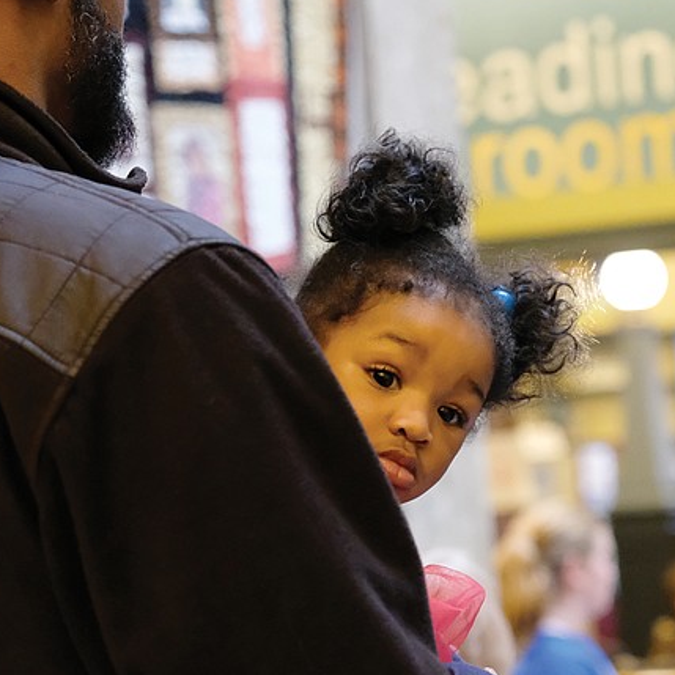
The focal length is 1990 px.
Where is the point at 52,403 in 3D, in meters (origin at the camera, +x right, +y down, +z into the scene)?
(-0.17, 0.04, 1.19)

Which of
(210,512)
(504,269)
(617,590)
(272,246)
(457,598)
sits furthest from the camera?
(617,590)

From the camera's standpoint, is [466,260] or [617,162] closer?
[466,260]

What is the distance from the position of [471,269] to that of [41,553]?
3.12ft

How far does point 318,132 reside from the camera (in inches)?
180

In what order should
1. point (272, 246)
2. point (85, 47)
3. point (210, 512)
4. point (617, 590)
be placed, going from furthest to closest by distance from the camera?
point (617, 590)
point (272, 246)
point (85, 47)
point (210, 512)

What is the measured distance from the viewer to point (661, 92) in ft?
35.1

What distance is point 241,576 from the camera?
1195 mm

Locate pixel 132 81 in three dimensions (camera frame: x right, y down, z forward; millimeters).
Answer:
(-413, -518, 4024)

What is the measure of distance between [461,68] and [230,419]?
10002 millimetres

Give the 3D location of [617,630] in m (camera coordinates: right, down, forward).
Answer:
(1.35, 1.41, 9.62)

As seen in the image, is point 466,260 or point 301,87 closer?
point 466,260

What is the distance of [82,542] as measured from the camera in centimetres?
120

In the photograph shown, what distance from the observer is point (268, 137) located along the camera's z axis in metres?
4.44

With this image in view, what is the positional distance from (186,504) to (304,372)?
0.38ft

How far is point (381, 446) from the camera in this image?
1.95 m

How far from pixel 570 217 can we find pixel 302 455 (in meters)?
10.1

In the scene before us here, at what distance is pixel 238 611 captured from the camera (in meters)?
1.20

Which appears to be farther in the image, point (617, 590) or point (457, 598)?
point (617, 590)

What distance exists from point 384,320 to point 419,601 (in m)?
0.77

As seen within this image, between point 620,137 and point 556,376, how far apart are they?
8785 millimetres

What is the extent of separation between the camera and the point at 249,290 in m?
1.24

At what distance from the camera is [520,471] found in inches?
401
